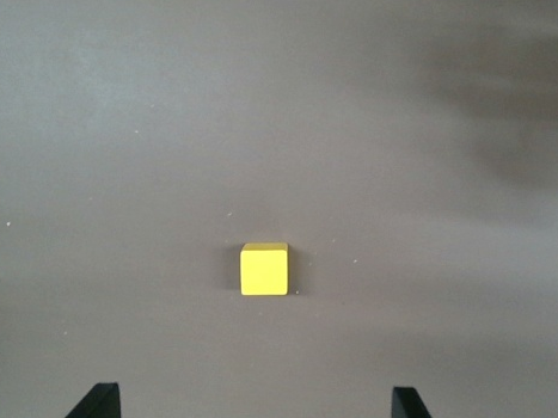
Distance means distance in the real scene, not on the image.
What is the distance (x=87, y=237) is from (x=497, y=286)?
0.490m

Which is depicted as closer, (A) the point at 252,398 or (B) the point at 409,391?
(B) the point at 409,391

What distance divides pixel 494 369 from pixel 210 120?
45.0 centimetres

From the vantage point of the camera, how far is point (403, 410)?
128 millimetres

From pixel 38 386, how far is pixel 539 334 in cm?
62.1

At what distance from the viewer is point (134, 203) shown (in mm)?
547

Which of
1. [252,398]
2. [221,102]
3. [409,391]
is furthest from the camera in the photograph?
[252,398]

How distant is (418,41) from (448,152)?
127mm

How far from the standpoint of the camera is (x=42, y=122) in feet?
1.780

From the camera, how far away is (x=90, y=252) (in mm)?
556

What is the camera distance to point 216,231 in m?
0.545

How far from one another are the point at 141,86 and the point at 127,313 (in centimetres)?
26.9

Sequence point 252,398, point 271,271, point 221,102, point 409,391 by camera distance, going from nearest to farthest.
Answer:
1. point 409,391
2. point 271,271
3. point 221,102
4. point 252,398

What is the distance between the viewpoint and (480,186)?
52.4 cm

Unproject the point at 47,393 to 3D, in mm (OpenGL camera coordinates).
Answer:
(-293, -233, -577)

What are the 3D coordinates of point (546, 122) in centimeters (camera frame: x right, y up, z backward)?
(30.1, 9.7, -51.4)

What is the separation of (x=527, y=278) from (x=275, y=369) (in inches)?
12.60

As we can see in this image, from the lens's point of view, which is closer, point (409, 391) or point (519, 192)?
point (409, 391)

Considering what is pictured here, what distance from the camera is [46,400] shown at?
578mm

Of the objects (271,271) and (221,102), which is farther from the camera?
(221,102)

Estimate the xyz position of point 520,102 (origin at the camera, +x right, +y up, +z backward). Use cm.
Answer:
(27.0, 12.0, -51.3)

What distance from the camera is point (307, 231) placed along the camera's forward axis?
1.771 feet

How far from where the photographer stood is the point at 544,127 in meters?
0.514
